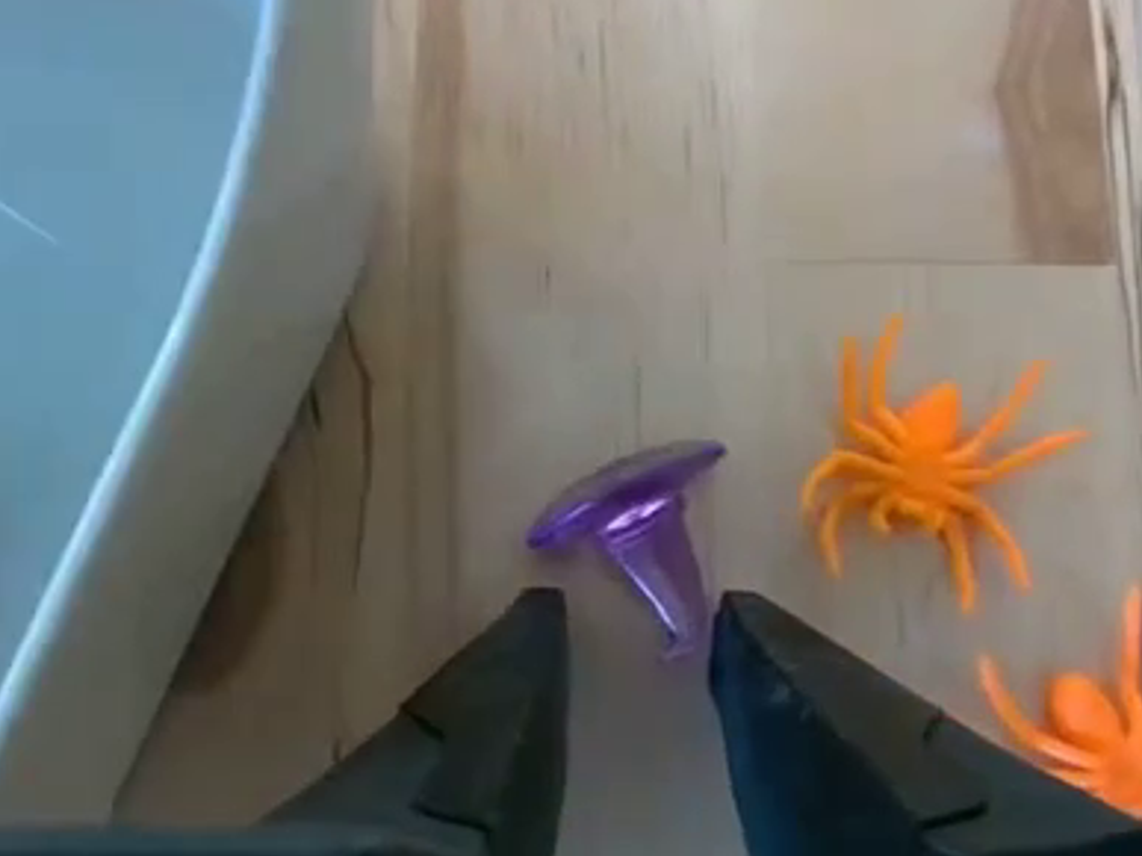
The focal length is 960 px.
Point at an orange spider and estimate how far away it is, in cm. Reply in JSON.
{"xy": [919, 470], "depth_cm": 10.7}
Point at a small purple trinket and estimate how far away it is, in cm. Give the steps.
Position in the image: (615, 509)
Opposite edges: (529, 535), (691, 549)
Span in the image = sqrt((691 - 529)^2 + (549 - 535)^2) = 163 px
Real span: about 1.8 cm
Distance = focal length * real span / span in the image = 960 * 1.8 / 163 = 10.6 cm
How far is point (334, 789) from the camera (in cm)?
6.2
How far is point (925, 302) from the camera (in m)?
0.111
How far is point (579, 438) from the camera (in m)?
0.108
